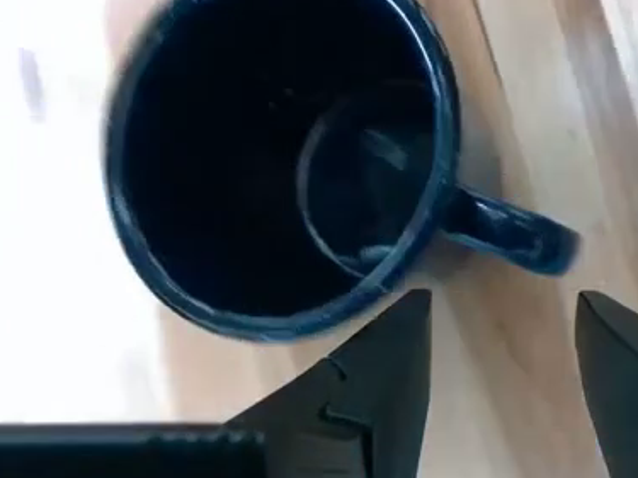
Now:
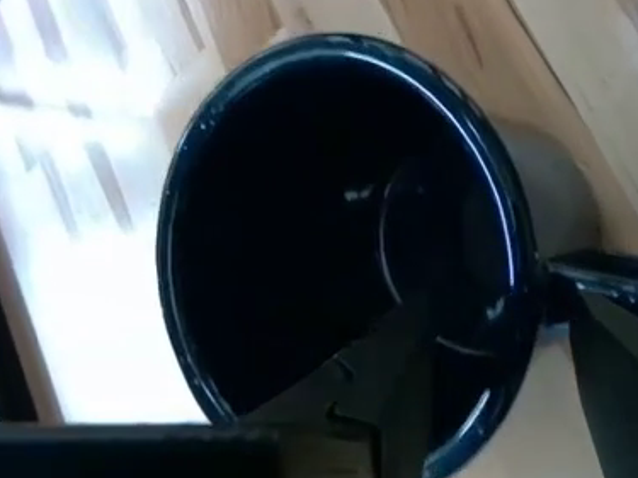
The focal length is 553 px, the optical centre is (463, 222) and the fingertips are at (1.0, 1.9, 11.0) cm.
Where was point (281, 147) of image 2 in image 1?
[253, 39]
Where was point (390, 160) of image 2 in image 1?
[338, 85]
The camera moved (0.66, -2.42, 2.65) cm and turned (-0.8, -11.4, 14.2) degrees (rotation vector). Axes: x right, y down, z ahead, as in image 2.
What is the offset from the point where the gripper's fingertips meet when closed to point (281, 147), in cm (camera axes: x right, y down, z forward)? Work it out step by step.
In image 1: (253, 39)
Lens distortion: small
Without the rotation = (253, 39) rotated by (0.8, 11.4, -14.2) degrees = (334, 83)
Shift in y = 83 - 147 = -64 px
Pixels from centre = 83 - 222 = -139 px
Depth = (focal length * move down - pixels from centre * move ahead) / shift = (553 * (-2.42) - (-139) * 2.65) / (-64) = (-1338.26 - (-368.35)) / (-64) = -969.91 / (-64) = 15.2 cm
Right of the camera = (x - centre x) * depth / focal length = (281 - 463) * 15.2 / 553 = -5.0 cm
Down from the camera = (y - centre y) * depth / focal length = (147 - 222) * 15.2 / 553 = -2.1 cm
From the fingertips = (right, down, depth) - fingertips = (-5.0, -2.1, 15.2) - (1.0, 1.9, 11.0) = (-6.0, -4.0, 4.2) cm
Between the fingers? no
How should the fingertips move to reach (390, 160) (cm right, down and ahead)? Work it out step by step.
In image 1: (338, 85)
Lens distortion: small
Without the rotation = (338, 85) rotated by (0.8, 11.4, -14.2) degrees = (419, 102)
Shift in y = 102 - 160 = -58 px
Pixels from centre = 102 - 222 = -120 px
Depth = (focal length * move down - pixels from centre * move ahead) / shift = (553 * (-2.42) - (-120) * 2.65) / (-58) = (-1338.26 - (-318)) / (-58) = -1020.26 / (-58) = 17.6 cm
Right of the camera = (x - centre x) * depth / focal length = (390 - 463) * 17.6 / 553 = -2.3 cm
Down from the camera = (y - centre y) * depth / focal length = (160 - 222) * 17.6 / 553 = -2.0 cm
From the fingertips = (right, down, depth) - fingertips = (-2.3, -2.0, 17.6) - (1.0, 1.9, 11.0) = (-3.3, -3.9, 6.6) cm
Between the fingers? no
